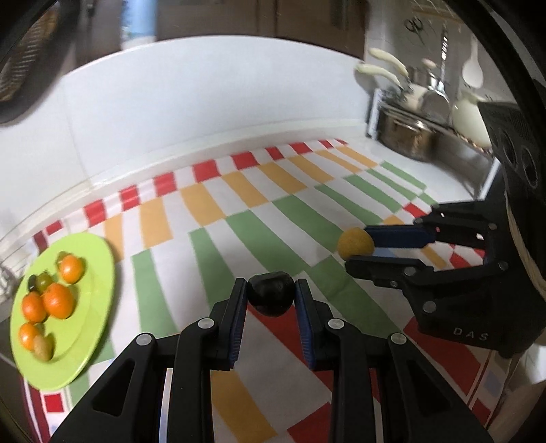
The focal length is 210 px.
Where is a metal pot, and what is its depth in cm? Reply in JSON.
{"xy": [406, 136], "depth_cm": 43.9}
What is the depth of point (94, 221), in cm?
25.0
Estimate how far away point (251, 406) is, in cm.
11.0
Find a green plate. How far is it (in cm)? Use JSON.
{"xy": [99, 273], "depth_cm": 16.9}
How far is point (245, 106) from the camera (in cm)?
33.8
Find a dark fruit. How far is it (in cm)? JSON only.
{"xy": [270, 298], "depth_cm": 11.3}
